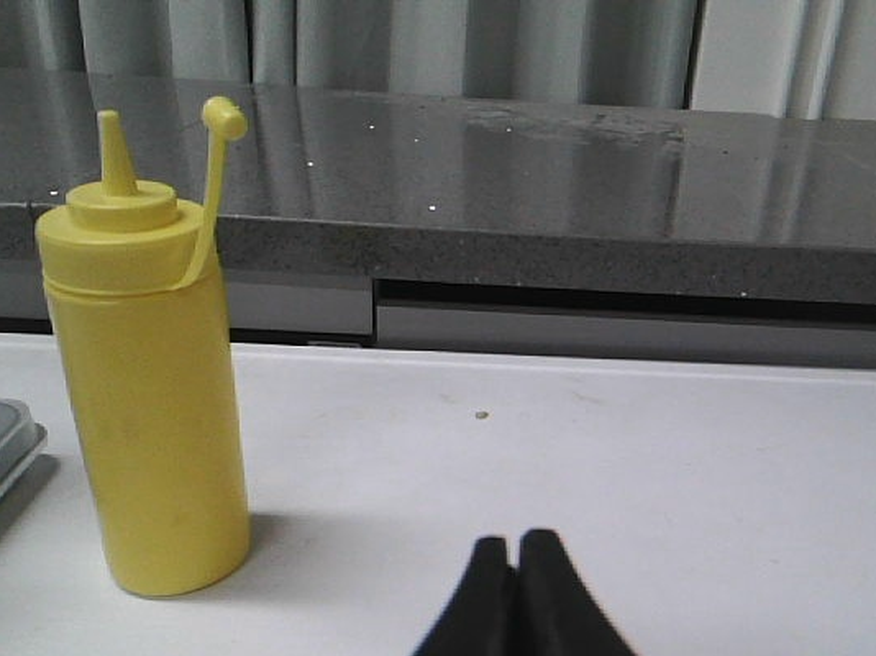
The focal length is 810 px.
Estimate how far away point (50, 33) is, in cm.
104.7
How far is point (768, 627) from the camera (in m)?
0.361
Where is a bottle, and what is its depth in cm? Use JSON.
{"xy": [132, 269], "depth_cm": 29.2}
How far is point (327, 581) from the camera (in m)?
0.374
